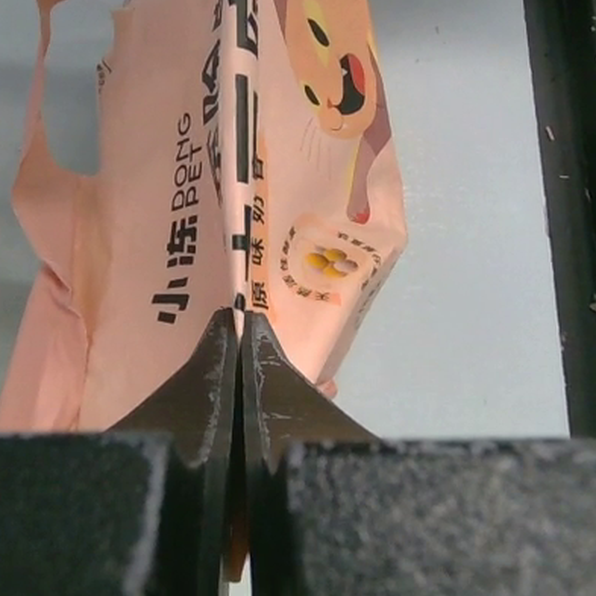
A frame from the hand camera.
1. Estimate how much forward motion is left before the fingertips come level with the salmon-pink bag at 246,191. Report lengths in centimeters. Tell me briefly.
The salmon-pink bag at 246,191 is 1.3 centimetres ahead.
